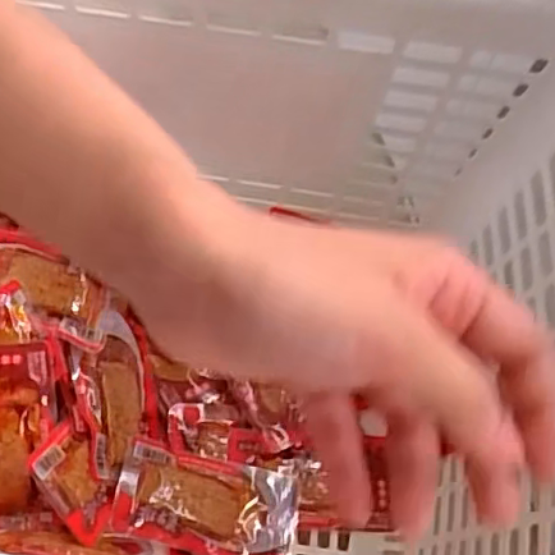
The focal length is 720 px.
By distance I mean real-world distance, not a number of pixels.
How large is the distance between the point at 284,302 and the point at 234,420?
295mm

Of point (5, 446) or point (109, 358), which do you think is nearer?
point (5, 446)

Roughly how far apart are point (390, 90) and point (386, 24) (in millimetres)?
38

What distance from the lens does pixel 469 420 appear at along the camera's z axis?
206 mm

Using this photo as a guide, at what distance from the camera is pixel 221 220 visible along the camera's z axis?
0.204m

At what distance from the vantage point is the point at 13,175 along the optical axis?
0.229 metres

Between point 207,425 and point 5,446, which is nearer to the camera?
point 5,446

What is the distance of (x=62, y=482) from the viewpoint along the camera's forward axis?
0.388 m

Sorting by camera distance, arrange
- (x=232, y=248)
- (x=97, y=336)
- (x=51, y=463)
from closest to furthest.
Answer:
(x=232, y=248) → (x=51, y=463) → (x=97, y=336)

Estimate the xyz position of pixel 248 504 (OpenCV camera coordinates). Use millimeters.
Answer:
(-17, 145, 448)

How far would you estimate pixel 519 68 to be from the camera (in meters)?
0.414

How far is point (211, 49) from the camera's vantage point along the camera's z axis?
1.363 ft

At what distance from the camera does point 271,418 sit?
1.560ft

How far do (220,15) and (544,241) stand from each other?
0.675ft

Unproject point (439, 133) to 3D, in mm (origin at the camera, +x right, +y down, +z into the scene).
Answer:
(86, -75, 446)

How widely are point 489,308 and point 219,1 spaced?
0.762 feet

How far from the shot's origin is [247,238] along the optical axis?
0.201m

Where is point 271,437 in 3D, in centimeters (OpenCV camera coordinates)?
(-0.4, 10.6, 47.0)

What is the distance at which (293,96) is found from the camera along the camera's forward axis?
0.440 metres

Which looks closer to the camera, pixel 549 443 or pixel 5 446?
pixel 549 443

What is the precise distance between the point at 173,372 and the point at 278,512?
0.378 ft

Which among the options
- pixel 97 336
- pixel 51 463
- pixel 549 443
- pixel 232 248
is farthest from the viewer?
pixel 97 336

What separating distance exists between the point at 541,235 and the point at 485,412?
0.788 ft
